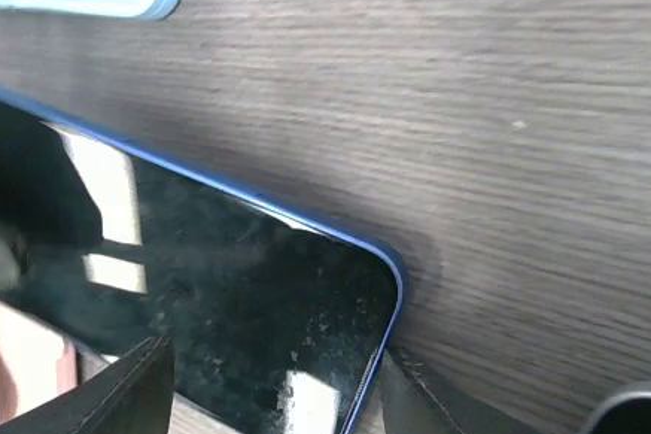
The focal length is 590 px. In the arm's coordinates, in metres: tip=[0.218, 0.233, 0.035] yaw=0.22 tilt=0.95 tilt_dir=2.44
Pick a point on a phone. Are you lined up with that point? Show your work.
Phone: at (274, 303)
Where the gripper would land if it went straight down: (292, 353)
Gap right in the picture ~ -0.003 m
Gap up in the picture ~ 0.013 m
Picture right, in the arm's axes = (cos(yaw), sin(yaw)) = (cos(0.22), sin(0.22)) = (0.976, 0.218)
Picture up, in the arm's axes = (-sin(yaw), cos(yaw)) = (-0.218, 0.976)
Move = gap right * picture right + gap up * picture up = -0.003 * (0.976, 0.218) + 0.013 * (-0.218, 0.976) = (-0.006, 0.012) m
Goal = tip + move = (0.218, 0.233) + (-0.006, 0.012) = (0.212, 0.245) m
Length of the move = sqrt((-0.006)**2 + 0.012**2) = 0.013 m
Lined up (within 0.02 m)? 0.013 < 0.02, so yes
